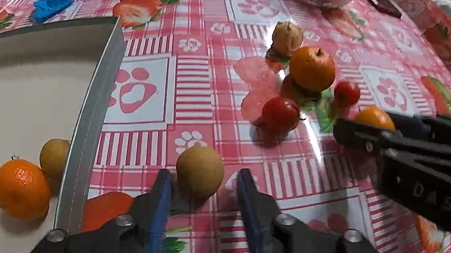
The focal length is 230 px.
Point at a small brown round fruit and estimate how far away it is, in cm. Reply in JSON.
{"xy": [199, 167], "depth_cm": 11.0}
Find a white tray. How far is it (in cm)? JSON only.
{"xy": [15, 92], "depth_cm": 16.0}
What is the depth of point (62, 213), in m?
0.09
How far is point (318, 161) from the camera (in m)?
0.14
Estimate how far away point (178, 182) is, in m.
0.12
